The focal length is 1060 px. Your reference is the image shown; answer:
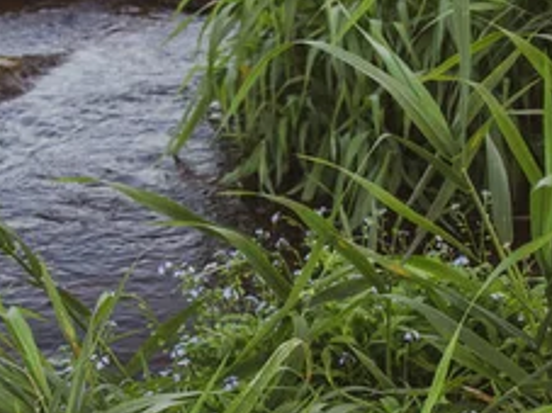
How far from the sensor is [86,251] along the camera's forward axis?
9.78ft

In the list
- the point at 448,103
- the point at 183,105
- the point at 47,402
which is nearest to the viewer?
the point at 47,402

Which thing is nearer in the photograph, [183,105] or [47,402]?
[47,402]

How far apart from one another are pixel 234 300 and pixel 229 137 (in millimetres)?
1482

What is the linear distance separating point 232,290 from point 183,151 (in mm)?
1471

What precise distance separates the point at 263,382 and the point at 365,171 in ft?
4.62

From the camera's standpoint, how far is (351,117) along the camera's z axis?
9.54 ft

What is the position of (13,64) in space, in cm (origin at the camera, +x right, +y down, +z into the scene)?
(-107, -58, 428)

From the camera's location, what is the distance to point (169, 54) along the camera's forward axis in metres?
4.64

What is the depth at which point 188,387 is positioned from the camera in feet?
6.07

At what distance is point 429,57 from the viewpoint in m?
2.77

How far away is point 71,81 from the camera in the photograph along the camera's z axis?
4314mm

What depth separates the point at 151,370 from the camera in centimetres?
243

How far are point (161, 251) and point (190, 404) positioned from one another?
1.22 metres

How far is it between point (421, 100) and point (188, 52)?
3034 mm

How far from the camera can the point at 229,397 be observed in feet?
5.67

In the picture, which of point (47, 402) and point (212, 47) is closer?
point (47, 402)

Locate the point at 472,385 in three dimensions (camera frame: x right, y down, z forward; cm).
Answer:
(31, 28, 172)

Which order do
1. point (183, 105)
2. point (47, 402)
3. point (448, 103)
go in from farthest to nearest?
point (183, 105), point (448, 103), point (47, 402)

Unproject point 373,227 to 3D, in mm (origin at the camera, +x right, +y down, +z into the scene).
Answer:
(197, 41, 2170)

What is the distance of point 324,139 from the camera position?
9.89 ft

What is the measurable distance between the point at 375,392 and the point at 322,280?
0.31 metres
